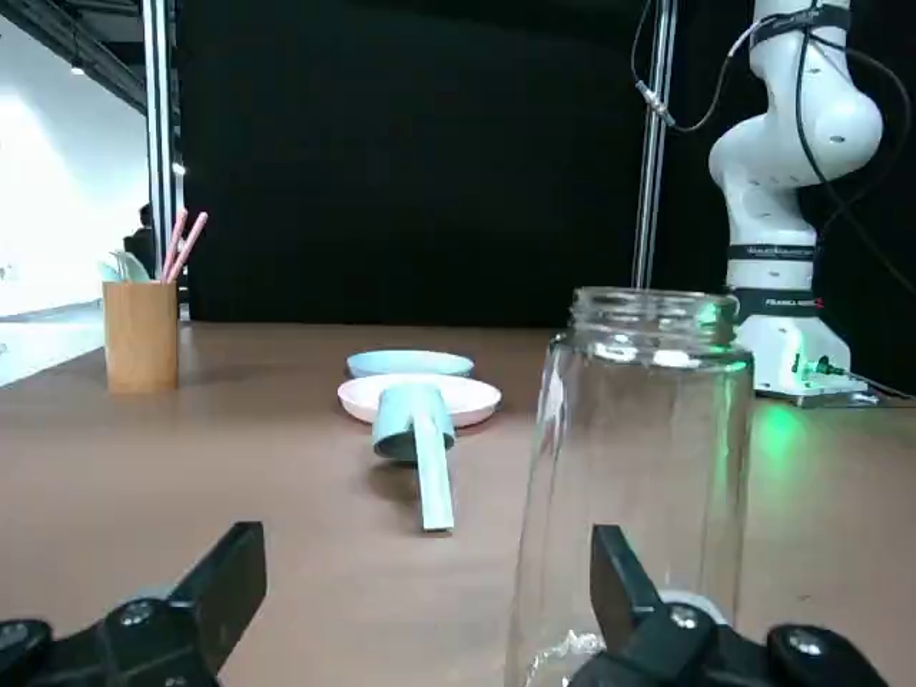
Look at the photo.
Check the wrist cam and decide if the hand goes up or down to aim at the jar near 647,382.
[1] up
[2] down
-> [1] up
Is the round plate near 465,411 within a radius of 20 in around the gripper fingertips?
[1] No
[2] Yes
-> [2] Yes
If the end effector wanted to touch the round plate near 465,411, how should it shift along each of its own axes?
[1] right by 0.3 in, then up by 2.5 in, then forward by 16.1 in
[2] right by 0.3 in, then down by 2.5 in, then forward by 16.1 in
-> [2] right by 0.3 in, then down by 2.5 in, then forward by 16.1 in
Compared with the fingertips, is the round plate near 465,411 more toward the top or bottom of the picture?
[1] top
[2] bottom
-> [1] top
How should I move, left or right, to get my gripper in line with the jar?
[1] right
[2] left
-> [1] right
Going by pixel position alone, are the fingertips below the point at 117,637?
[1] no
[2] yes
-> [1] no
